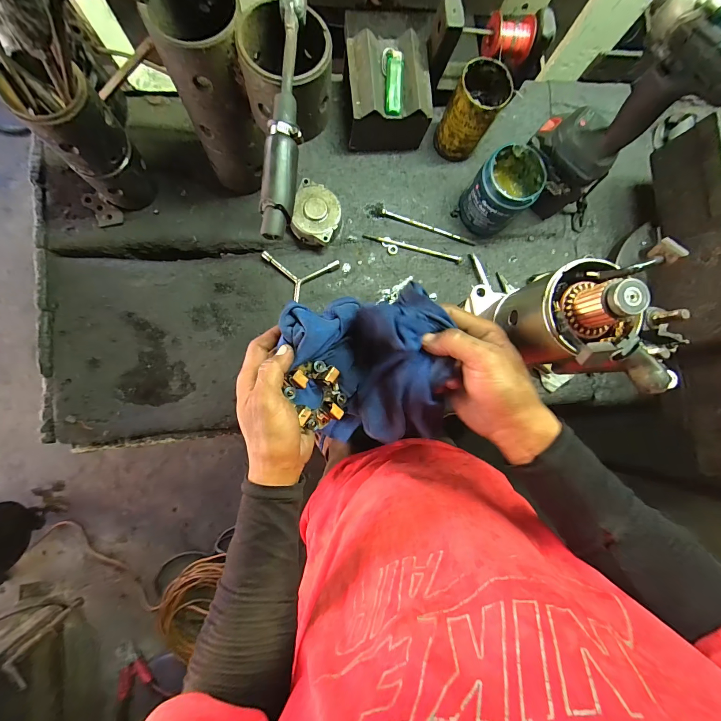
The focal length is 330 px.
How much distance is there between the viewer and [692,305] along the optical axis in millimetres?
484

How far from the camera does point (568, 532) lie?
29.5 cm

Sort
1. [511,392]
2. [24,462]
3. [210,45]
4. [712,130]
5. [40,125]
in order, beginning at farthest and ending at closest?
[24,462] → [712,130] → [40,125] → [210,45] → [511,392]

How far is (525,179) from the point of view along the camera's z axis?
522 mm

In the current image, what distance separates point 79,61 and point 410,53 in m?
0.429

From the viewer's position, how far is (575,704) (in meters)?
0.157

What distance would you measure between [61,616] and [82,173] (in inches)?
59.61

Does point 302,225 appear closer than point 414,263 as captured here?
Yes

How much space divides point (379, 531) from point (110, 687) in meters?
1.658

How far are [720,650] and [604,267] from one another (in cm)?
28.1

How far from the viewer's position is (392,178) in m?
0.561

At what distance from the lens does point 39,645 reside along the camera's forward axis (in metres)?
1.040

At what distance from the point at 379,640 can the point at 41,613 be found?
151.8cm

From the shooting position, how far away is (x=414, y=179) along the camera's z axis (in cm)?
56.4

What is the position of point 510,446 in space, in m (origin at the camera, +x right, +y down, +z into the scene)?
(0.133, 0.076, 0.292)

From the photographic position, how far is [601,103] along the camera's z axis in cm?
63.1

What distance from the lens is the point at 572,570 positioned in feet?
0.937

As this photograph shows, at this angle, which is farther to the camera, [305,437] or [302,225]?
[302,225]

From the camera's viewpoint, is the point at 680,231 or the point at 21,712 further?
the point at 21,712

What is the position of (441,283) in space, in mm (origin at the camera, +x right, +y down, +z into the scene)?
(137, -130, 562)

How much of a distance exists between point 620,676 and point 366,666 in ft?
0.459

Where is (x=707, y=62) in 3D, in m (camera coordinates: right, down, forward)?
(0.336, -0.288, 0.321)

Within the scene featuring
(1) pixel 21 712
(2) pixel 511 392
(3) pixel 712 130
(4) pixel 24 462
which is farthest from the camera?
(4) pixel 24 462
